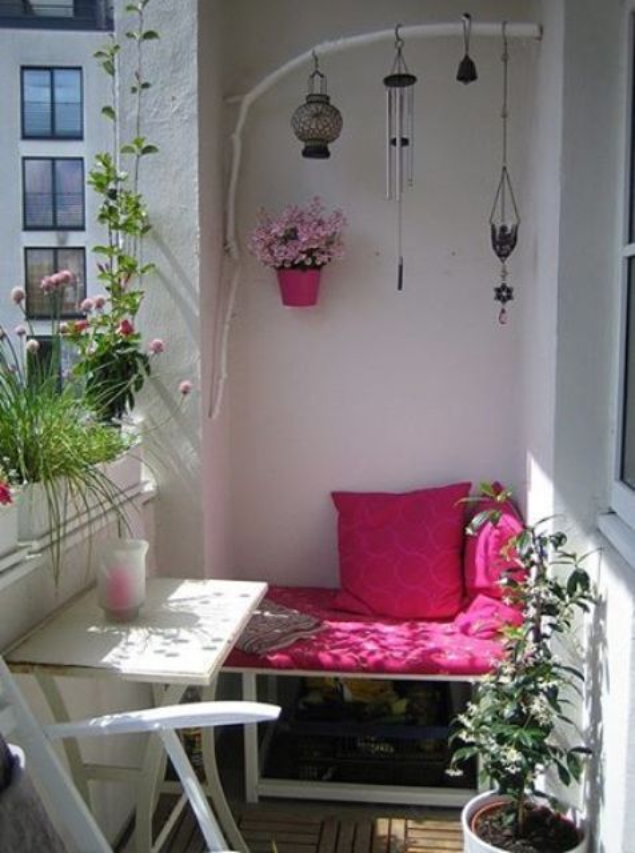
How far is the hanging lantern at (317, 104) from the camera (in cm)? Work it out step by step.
Edges: (315, 56), (326, 159)
Physical size ≈ 35.9 cm
Apparent size = √((326 − 315)² + (159 − 56)²) = 104 px
Focal length ≈ 900 px
Distance from the camera = focal length × physical size ÷ apparent size = 900 × 35.9 ÷ 104 = 310.7 cm
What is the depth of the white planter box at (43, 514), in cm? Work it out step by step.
Edges: (38, 483), (38, 539)
Physical size ≈ 14.0 cm
Apparent size = 539 − 483 = 56 px
Distance from the camera = focal length × physical size ÷ apparent size = 900 × 14.0 ÷ 56 = 225.0 cm
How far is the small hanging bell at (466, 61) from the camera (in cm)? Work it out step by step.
Edges: (466, 12), (466, 85)
Physical size ≈ 23.1 cm
Apparent size = 85 − 12 = 73 px
Distance from the camera = focal length × physical size ÷ apparent size = 900 × 23.1 ÷ 73 = 284.8 cm
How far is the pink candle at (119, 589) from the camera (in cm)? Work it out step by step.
Edges: (116, 566), (121, 612)
Physical size ≈ 11.8 cm
Apparent size = √((121 − 116)² + (612 − 566)²) = 46 px
Distance from the camera = focal length × physical size ÷ apparent size = 900 × 11.8 ÷ 46 = 230.9 cm
